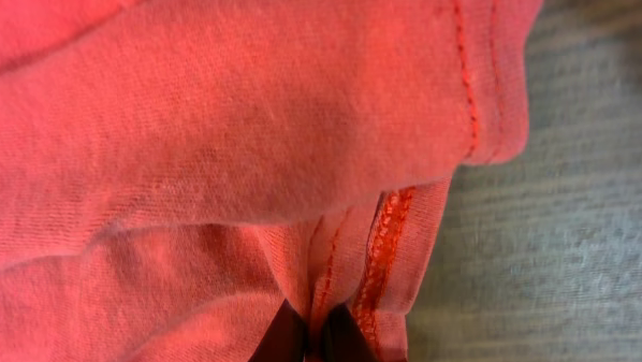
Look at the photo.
The range from the camera to the spot at (448, 184) is 8.4 cm.
The distance from the camera to the spot at (476, 165) is 8.2 cm.
The spot at (11, 295) has a depth from the camera of 11.6 cm.
The distance of the spot at (74, 228) from the spot at (448, 184) is about 10.2 cm.
Seen from the camera, the spot at (74, 228) lies at a depth of 9.8 cm.
